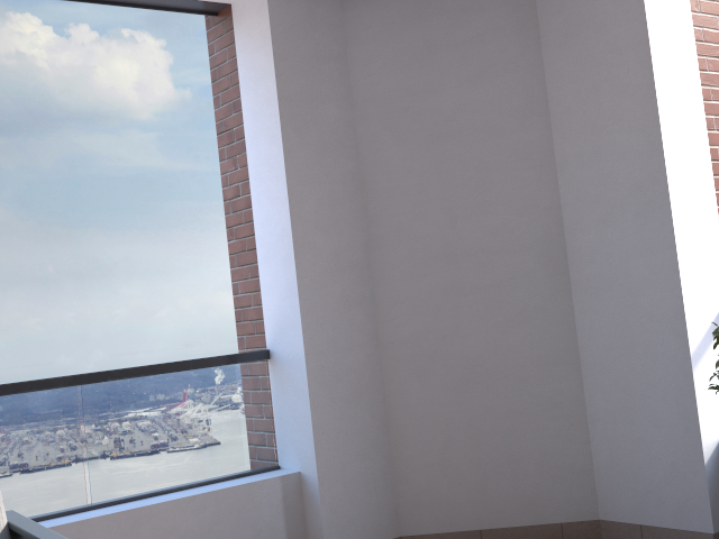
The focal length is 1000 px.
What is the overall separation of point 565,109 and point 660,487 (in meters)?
1.86

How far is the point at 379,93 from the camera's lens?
510 centimetres

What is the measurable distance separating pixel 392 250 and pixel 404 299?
0.83 feet

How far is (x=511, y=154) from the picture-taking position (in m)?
4.98

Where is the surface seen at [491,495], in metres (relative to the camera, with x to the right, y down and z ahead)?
(0.66, 1.12, 4.96)

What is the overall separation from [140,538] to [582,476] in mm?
2107

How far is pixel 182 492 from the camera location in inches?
184

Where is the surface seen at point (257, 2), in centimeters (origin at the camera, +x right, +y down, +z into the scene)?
(-51, -133, 495)

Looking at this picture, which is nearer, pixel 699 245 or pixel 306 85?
pixel 699 245

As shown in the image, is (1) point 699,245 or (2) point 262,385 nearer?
(1) point 699,245

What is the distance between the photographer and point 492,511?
495cm

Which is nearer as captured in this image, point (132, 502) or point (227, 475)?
point (132, 502)

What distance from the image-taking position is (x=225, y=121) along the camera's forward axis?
5.30 metres

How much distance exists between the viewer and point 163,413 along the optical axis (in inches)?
186

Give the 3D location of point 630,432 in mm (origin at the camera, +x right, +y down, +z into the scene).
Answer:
(1281, 771, 4677)

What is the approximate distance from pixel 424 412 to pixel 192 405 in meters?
1.14

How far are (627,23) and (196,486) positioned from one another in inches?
117

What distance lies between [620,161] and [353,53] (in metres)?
1.49

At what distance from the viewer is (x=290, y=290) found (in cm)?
487

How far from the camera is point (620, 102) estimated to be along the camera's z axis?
15.1 feet

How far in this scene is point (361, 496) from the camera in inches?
193
